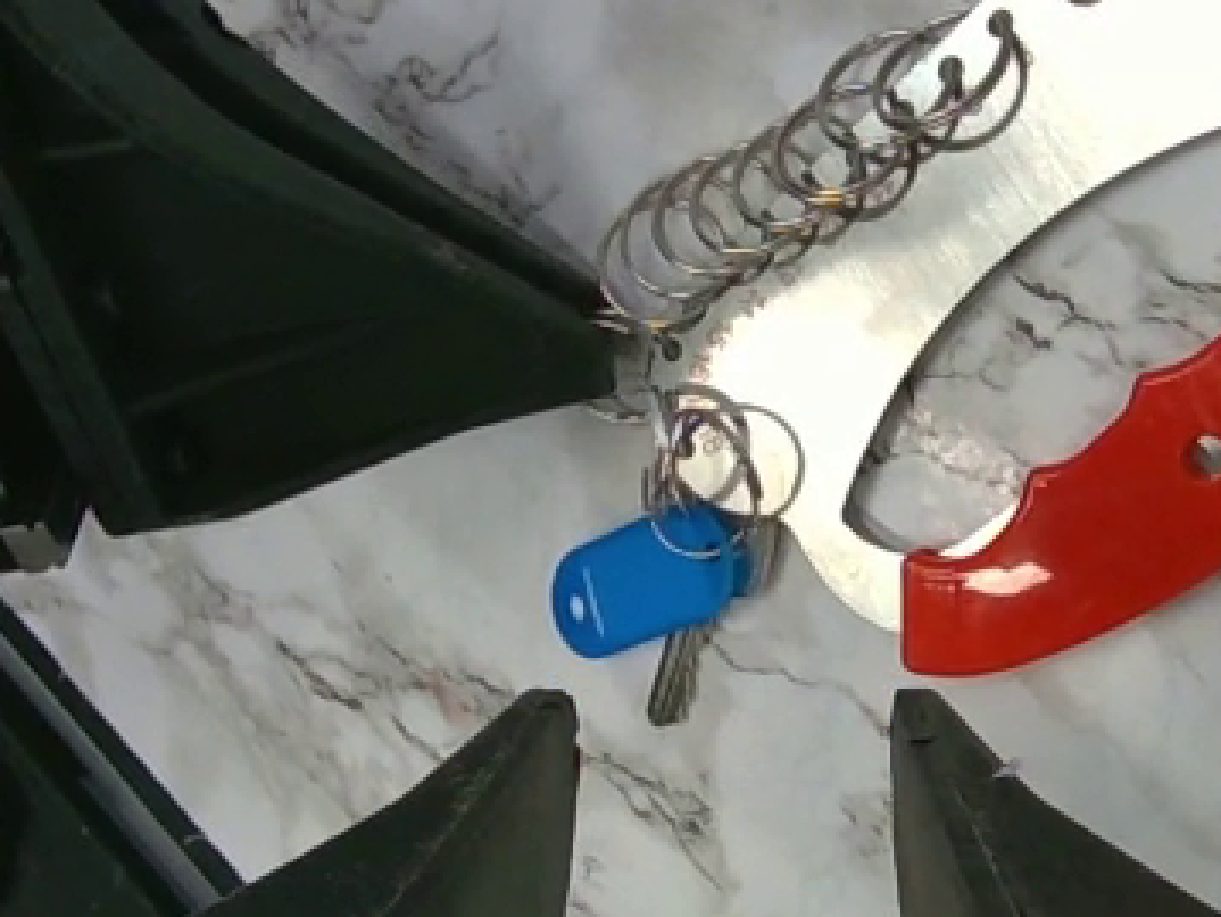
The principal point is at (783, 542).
Q1. Provide the 3D position vector of the blue tag in the camera's frame, axes x right, y down, z forward, in cm.
A1. (-2.6, 0.8, 24.8)

